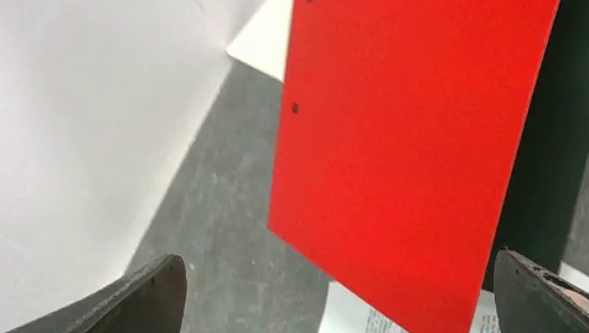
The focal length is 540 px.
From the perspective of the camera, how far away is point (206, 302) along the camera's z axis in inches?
23.50

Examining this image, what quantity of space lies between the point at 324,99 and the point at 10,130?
0.423 meters

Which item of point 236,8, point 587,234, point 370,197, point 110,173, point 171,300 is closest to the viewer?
point 171,300

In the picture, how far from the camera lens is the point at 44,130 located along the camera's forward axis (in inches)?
26.40

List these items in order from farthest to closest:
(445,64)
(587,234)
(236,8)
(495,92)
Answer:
(236,8) → (587,234) → (445,64) → (495,92)

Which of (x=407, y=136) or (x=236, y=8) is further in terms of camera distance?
(x=236, y=8)

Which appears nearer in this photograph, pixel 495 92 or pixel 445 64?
pixel 495 92

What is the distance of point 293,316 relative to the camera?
1.690 feet

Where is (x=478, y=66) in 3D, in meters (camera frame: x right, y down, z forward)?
(0.098, -0.053, 0.280)

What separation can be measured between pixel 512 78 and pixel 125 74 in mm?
586

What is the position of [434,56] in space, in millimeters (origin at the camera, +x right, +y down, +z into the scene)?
(81, -63, 307)

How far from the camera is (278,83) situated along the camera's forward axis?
0.736m

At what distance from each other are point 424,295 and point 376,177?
8.3 centimetres

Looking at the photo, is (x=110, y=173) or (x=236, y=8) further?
(x=236, y=8)

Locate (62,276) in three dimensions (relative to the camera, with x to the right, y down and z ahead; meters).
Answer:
(-0.287, 0.139, 0.688)

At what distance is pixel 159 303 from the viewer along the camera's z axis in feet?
0.419

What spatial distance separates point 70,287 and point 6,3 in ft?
1.122

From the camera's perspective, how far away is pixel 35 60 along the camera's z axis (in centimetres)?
66.1

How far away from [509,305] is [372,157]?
0.229m

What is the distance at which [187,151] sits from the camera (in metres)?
0.785

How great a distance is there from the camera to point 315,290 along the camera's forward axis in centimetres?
51.6

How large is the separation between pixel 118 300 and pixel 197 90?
73.2 centimetres

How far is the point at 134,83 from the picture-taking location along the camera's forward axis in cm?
74.7
